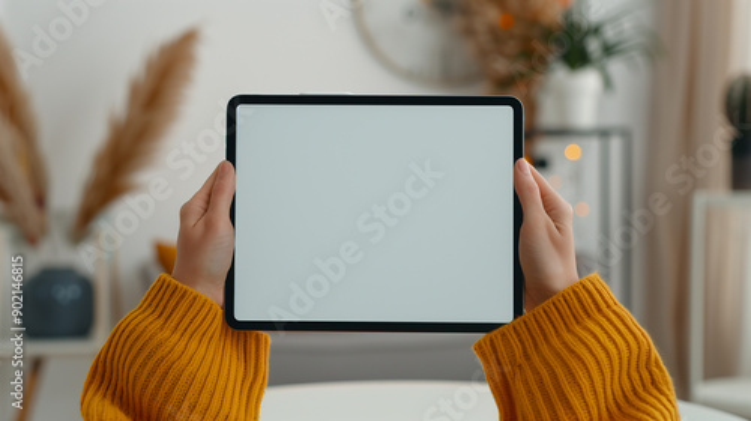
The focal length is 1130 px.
Q: how far away is the tablet near [373, 212] from the camera in this shot
Roughly is fine. Use a full sentence.
A: From the lens, the tablet near [373, 212] is about 1.1 m away.
Q: how far away is the dried pampas grass near [138, 127] from the camera in this shot
Roughly is fine. Use a full sentence.
A: From the lens, the dried pampas grass near [138, 127] is about 2.3 m away.
Q: how far away is the sweater cuff near [547, 321] from the camera in this shot
Roughly is fine. Use a full sentence.
A: From the lens, the sweater cuff near [547, 321] is about 1.1 m away.
Q: how far away is the white plant pot from the camera in this shot
Roughly is fine. Use a full sentence.
A: From the lens, the white plant pot is about 2.6 m away.
Q: how far away is pixel [482, 146] from the camera in this shot
Roughly is fine. Use a full sentence.
A: From the lens, pixel [482, 146] is about 1.1 m away.
